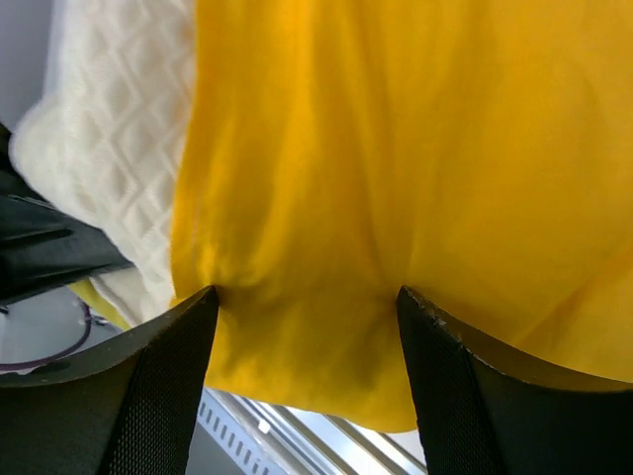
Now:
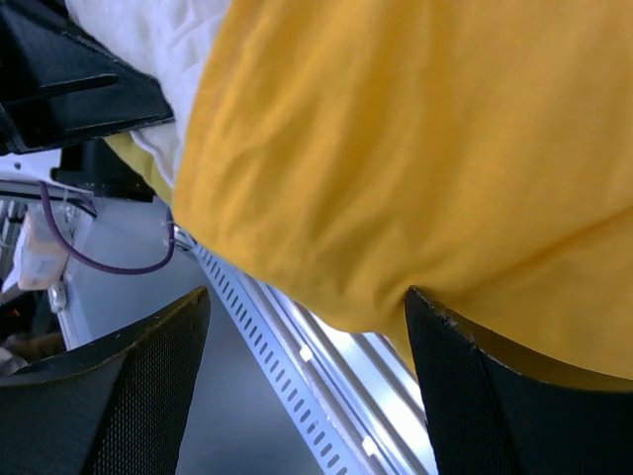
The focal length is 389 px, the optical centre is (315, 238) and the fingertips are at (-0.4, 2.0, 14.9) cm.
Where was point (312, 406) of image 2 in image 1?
[267, 464]
